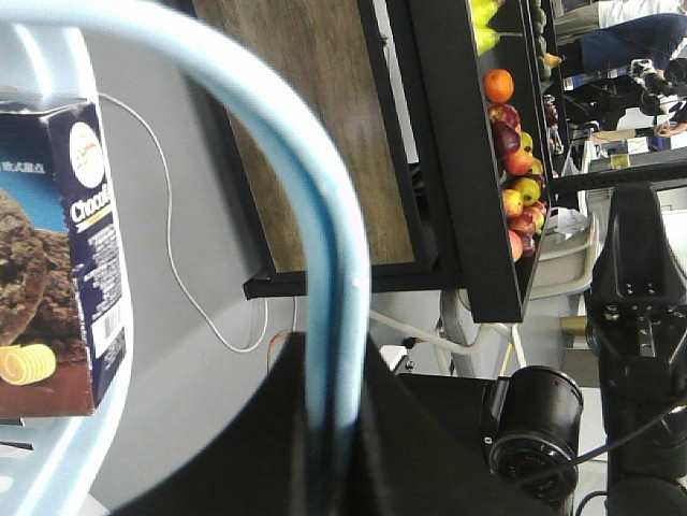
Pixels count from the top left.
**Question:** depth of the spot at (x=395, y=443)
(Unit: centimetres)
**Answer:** about 7.2 cm

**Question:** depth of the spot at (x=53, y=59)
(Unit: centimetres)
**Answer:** about 20.7 cm

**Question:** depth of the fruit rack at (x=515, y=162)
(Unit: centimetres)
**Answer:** about 139.1 cm

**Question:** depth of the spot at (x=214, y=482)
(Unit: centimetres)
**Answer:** about 6.2 cm

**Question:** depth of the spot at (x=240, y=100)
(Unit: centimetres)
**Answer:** about 7.8 cm

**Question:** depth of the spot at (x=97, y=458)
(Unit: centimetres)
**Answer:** about 23.9 cm

